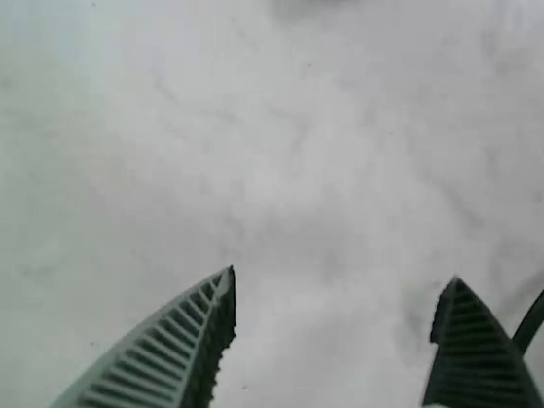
Of the surface at 201,203 and the surface at 148,385, the one with the larger depth is the surface at 201,203.
The z-distance from the camera to the surface at 362,153 is 16 cm.
From the lens, the surface at 260,326 is about 16 cm away.
Relative to the camera, the surface at 134,42 sits at a depth of 16 cm.
The depth of the surface at 14,38 is 17 cm.
In this image, the depth of the surface at 259,322 is roughly 16 cm.
The real-world distance between the surface at 14,38 and the surface at 362,153 is approximately 14 cm.
